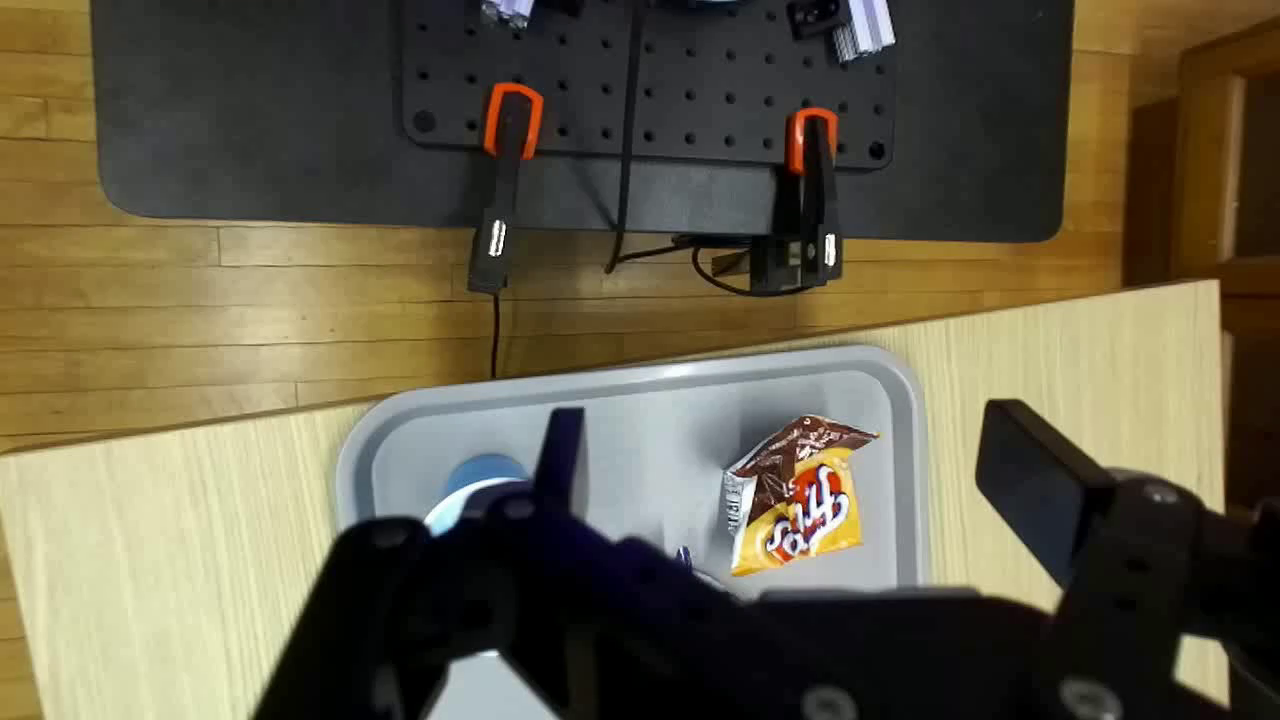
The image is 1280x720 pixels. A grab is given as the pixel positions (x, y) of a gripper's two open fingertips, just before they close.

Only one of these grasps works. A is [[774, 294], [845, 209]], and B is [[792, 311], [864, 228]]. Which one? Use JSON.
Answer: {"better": "A", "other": "slips"}

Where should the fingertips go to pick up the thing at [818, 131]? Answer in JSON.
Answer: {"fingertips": [[768, 224], [849, 223]]}

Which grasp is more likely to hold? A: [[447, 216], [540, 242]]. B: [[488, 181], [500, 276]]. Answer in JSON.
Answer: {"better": "A", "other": "too_narrow"}

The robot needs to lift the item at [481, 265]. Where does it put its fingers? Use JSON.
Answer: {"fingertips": [[474, 180], [533, 192]]}

